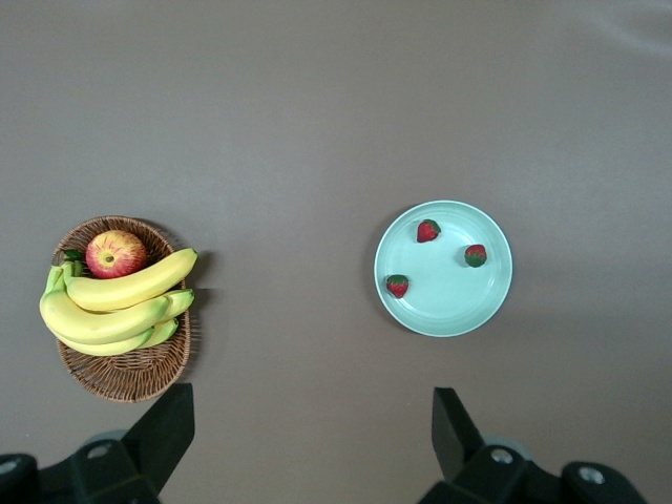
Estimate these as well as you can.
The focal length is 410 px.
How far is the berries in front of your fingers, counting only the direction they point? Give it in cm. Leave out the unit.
42.3
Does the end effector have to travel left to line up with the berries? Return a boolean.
False
